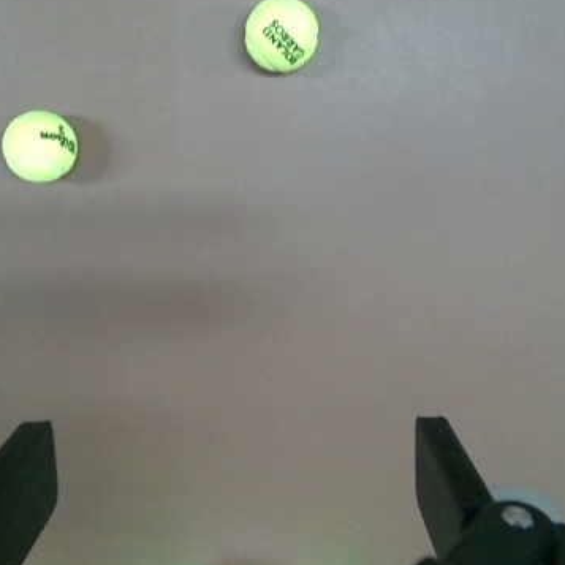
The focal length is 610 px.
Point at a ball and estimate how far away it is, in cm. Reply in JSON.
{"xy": [280, 29], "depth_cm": 55.0}
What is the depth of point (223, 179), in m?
0.626
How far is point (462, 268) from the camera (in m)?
0.638
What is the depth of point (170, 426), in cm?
66.9
